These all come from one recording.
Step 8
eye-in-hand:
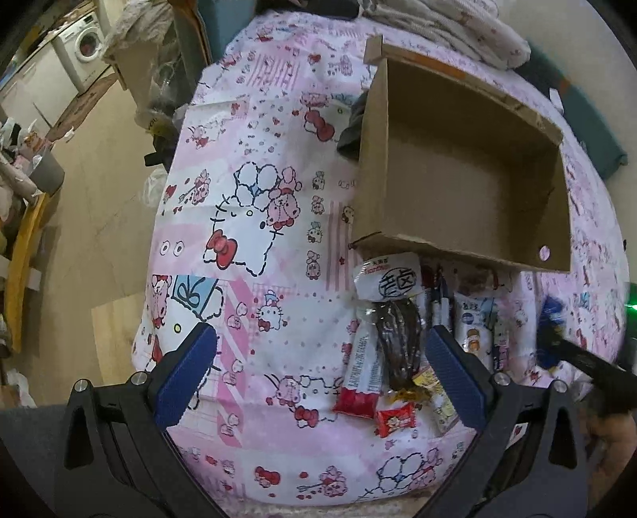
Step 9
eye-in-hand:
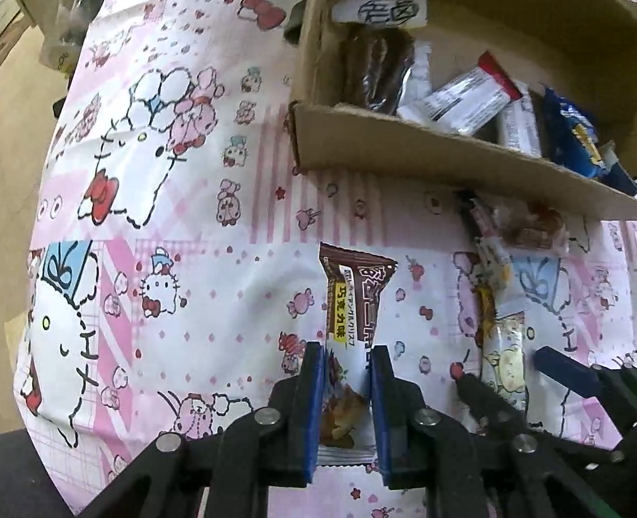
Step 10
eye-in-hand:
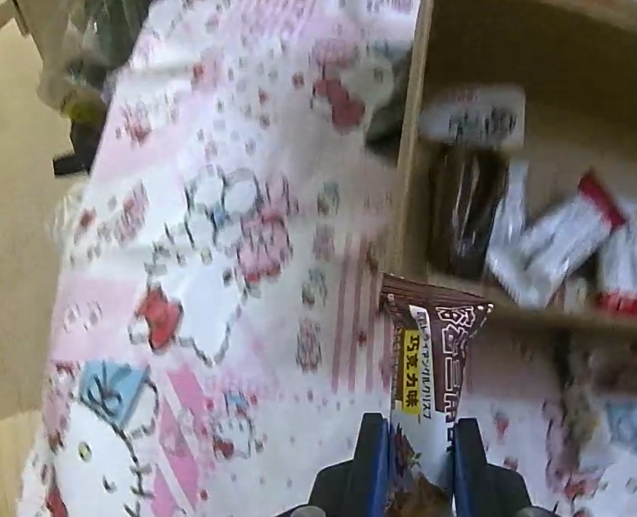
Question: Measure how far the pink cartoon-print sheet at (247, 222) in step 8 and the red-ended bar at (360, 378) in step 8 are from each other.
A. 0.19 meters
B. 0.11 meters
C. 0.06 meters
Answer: A.

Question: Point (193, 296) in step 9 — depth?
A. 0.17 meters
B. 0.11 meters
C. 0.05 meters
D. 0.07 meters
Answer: A.

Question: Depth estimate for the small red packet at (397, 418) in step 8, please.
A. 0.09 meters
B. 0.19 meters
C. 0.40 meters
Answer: B.

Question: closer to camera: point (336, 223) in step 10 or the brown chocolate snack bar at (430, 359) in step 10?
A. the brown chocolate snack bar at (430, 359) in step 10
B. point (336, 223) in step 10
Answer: A.

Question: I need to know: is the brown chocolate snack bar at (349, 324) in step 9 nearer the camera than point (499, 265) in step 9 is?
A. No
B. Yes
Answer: B.

